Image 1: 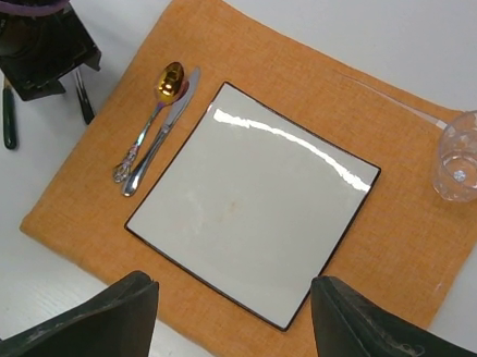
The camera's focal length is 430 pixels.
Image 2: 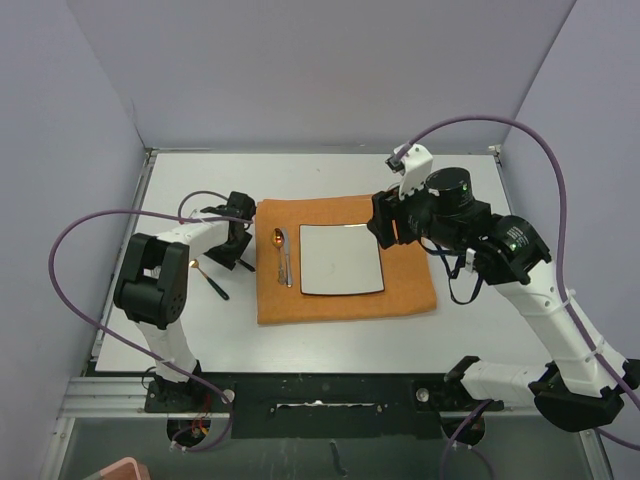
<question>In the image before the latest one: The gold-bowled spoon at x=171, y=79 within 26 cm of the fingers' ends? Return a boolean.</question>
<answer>false</answer>
